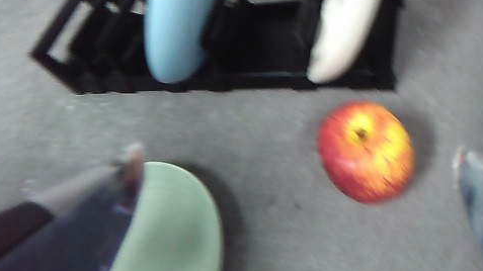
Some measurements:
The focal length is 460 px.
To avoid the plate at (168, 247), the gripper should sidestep right.
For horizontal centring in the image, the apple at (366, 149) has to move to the left.
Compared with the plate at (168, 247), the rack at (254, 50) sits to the right in the photo.
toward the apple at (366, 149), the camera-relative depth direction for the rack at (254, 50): closer
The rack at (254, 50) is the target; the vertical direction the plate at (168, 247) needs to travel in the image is up.
